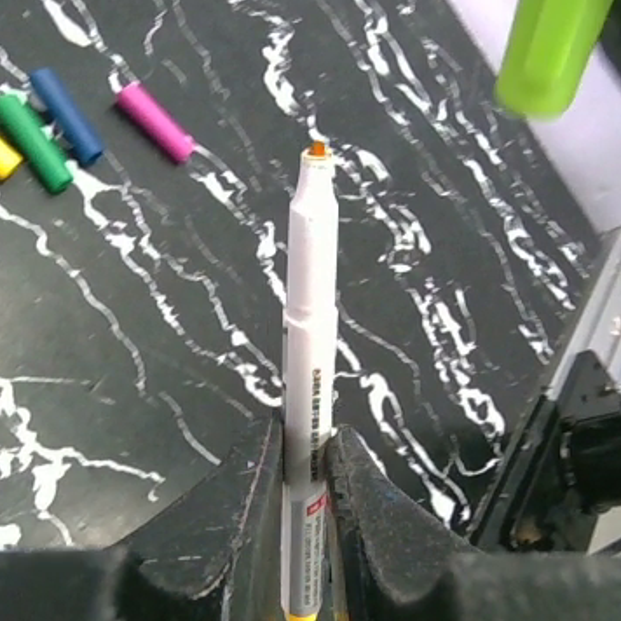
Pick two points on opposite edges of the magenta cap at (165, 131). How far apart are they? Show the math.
Actual size ≈ 4.2 cm
Opposite edges: (123, 89), (190, 156)
Size in the image = √((190 − 123)² + (156 − 89)²) = 95 px
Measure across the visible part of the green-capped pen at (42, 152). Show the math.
Actual size ≈ 4.3 cm
Opposite edges: (0, 95), (66, 185)
Size in the image = √((66 − 0)² + (185 − 95)²) = 112 px
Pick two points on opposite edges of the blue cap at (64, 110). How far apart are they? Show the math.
Actual size ≈ 4.4 cm
Opposite edges: (39, 69), (95, 160)
Size in the image = √((95 − 39)² + (160 − 69)²) = 107 px
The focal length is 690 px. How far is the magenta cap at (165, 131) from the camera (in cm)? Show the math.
Depth = focal length × actual size ÷ size in the image = 690 × 4.2 ÷ 95 = 30.5 cm
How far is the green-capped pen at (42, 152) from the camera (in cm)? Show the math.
Depth = focal length × actual size ÷ size in the image = 690 × 4.3 ÷ 112 = 26.5 cm
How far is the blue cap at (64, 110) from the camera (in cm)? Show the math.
Depth = focal length × actual size ÷ size in the image = 690 × 4.4 ÷ 107 = 28.4 cm
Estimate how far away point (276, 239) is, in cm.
36.3
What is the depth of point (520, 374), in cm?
47.3
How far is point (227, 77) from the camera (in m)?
0.373
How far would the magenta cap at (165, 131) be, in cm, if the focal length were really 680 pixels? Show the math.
Depth = focal length × actual size ÷ size in the image = 680 × 4.2 ÷ 95 = 30.1 cm
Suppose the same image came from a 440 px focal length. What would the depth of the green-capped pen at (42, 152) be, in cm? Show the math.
Depth = focal length × actual size ÷ size in the image = 440 × 4.3 ÷ 112 = 16.9 cm
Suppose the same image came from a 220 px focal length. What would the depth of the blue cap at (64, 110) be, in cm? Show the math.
Depth = focal length × actual size ÷ size in the image = 220 × 4.4 ÷ 107 = 9.0 cm
